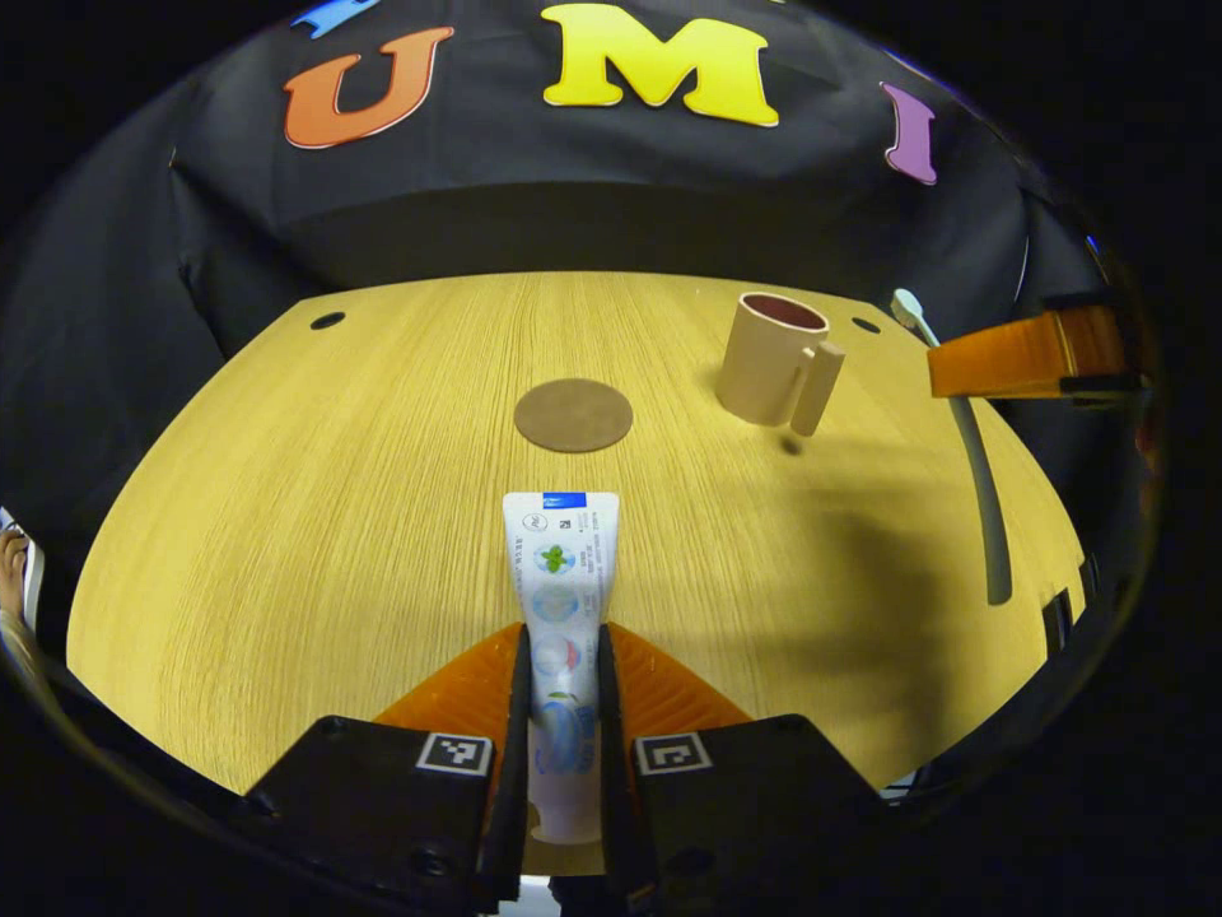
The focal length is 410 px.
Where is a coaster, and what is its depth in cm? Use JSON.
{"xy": [570, 415], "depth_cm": 30.8}
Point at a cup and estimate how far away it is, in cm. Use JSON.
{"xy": [780, 367], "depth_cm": 26.7}
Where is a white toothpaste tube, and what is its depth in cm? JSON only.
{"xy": [559, 524], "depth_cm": 14.6}
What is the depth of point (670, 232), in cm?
49.4
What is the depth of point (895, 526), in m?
0.23
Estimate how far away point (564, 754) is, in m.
0.11
